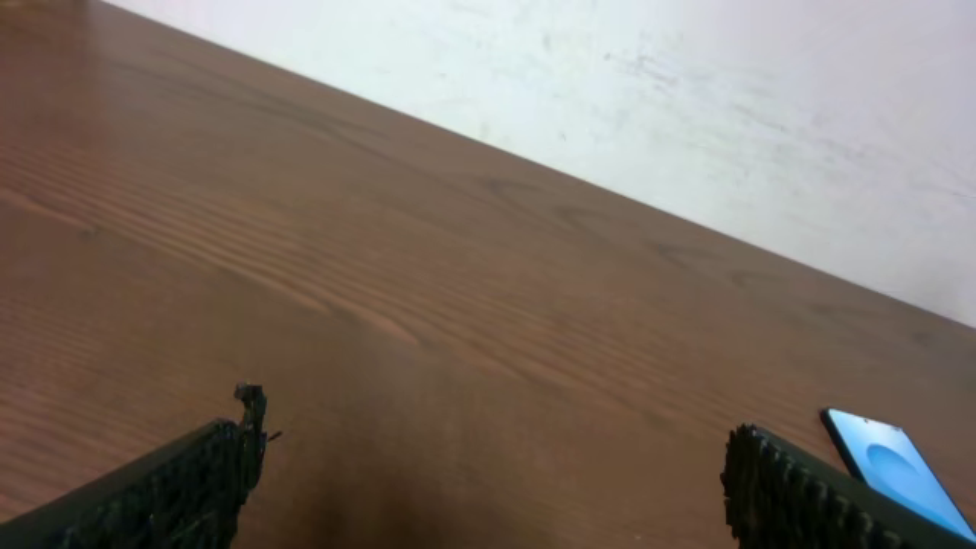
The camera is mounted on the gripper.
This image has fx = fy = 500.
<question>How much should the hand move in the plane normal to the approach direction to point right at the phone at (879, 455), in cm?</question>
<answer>Go 28.7 cm right and 20.7 cm down.</answer>
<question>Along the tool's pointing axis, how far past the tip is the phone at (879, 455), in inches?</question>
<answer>7.7 in in the pointing direction.</answer>
